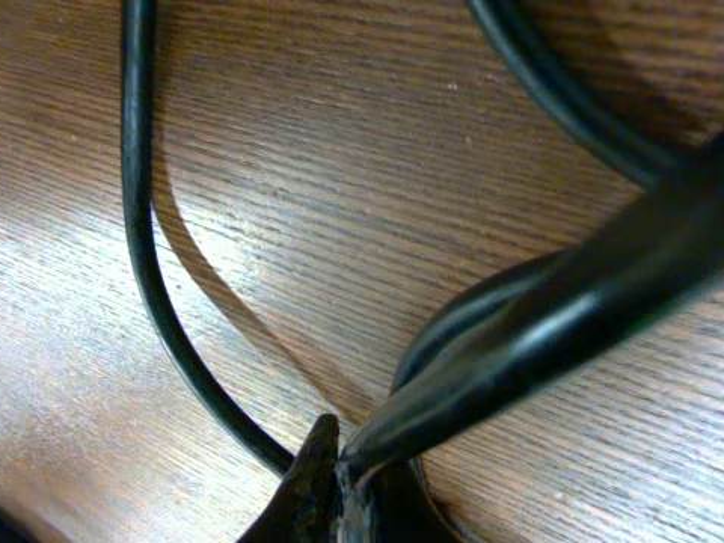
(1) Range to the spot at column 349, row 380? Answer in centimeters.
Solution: The spot at column 349, row 380 sits about 10.8 cm away.
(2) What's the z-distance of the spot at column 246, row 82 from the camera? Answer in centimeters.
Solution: Its depth is about 9.0 cm.
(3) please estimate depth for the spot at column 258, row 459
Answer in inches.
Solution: About 5.0 in from the camera.
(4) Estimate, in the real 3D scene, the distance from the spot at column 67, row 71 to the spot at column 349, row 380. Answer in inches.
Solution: About 3.8 in, straight-line.
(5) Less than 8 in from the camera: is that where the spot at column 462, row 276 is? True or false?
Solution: true
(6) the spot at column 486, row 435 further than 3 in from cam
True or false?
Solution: true
